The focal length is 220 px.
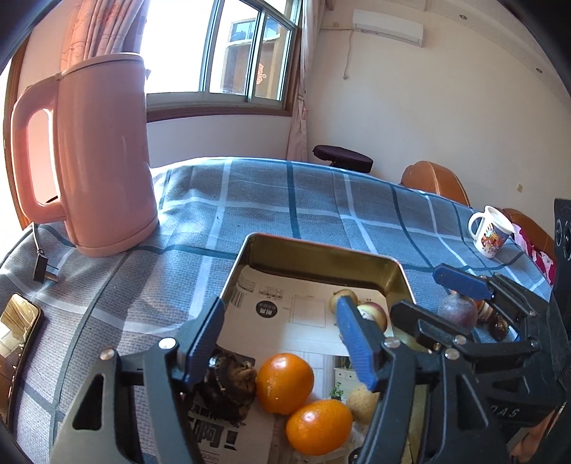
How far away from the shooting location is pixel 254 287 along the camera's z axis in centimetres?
19.9

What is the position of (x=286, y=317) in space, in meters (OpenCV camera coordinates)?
(0.006, 0.063, 0.179)

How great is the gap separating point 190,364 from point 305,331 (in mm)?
121

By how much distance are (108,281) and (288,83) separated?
2.313 m

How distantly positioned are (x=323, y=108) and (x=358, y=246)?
7.896 feet

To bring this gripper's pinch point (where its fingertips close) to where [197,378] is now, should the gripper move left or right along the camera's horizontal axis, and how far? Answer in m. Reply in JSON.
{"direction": "left", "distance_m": 0.031}

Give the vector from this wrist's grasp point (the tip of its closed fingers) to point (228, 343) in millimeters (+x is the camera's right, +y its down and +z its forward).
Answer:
(-37, 39, 16)

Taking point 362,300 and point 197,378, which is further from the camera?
point 362,300

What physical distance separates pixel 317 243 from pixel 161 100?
115.1 cm

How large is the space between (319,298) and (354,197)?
8.70 inches

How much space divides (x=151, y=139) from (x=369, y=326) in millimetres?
1133

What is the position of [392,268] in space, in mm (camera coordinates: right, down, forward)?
(111, 23, 193)

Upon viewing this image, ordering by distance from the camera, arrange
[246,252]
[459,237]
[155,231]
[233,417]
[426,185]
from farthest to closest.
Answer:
[426,185]
[459,237]
[155,231]
[246,252]
[233,417]

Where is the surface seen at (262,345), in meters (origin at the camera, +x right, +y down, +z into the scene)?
(-0.012, 0.077, 0.153)

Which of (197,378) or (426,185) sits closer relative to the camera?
(197,378)

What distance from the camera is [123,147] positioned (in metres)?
0.177

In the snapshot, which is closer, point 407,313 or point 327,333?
point 407,313

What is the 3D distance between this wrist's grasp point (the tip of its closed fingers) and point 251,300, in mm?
62

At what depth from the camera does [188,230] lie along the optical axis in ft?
0.835

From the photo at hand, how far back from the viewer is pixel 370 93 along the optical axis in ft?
5.873

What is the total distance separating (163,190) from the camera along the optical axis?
31.0cm

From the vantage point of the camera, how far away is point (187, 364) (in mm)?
65

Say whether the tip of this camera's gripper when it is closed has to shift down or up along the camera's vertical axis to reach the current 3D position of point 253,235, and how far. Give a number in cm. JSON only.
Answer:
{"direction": "up", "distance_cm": 4.3}

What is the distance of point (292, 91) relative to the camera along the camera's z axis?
1840mm

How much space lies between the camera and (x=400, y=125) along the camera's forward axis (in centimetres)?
182.8

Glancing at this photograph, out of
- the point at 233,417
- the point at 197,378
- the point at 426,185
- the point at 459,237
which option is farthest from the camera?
the point at 426,185

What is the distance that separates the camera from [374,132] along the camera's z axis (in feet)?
6.558
